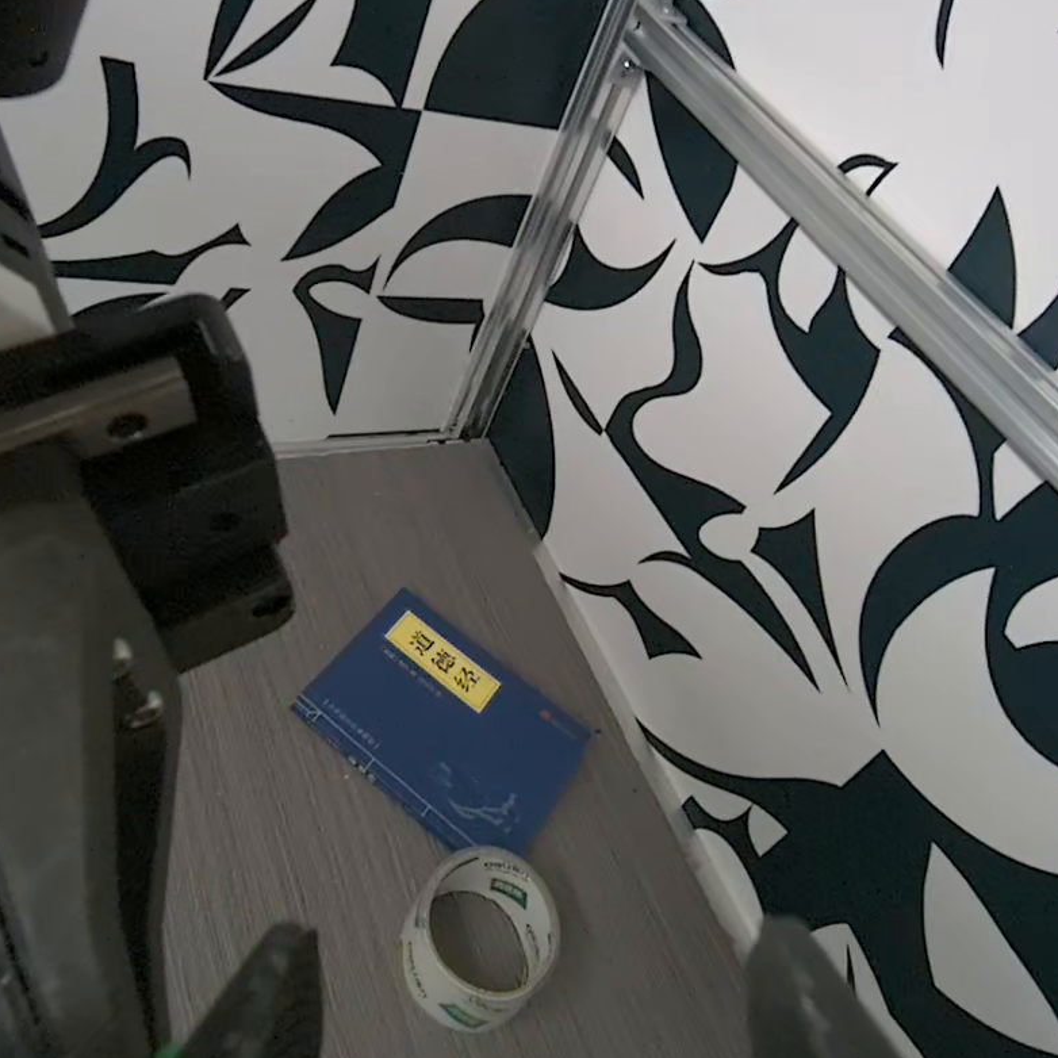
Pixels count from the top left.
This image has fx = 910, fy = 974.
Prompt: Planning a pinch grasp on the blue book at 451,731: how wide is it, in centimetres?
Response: 12.4

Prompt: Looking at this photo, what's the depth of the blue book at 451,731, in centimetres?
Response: 66.3

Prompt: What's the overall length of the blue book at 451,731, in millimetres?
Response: 187

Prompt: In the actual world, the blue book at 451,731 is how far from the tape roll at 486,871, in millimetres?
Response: 104

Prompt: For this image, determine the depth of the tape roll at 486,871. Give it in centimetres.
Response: 58.5

